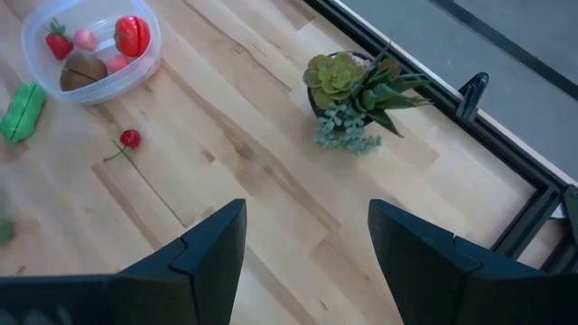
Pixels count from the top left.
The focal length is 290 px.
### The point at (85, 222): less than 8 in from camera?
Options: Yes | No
No

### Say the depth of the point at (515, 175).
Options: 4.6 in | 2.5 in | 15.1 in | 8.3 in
15.1 in

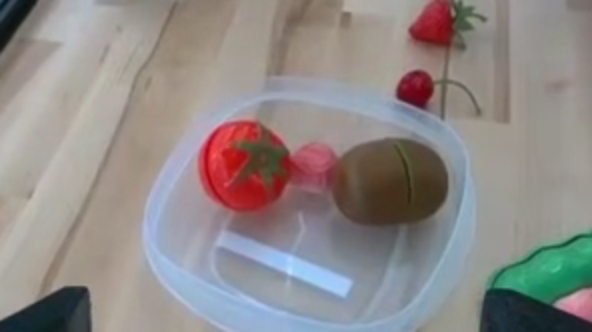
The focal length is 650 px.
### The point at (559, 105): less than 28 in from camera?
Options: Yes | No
Yes

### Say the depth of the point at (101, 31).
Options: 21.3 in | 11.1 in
21.3 in

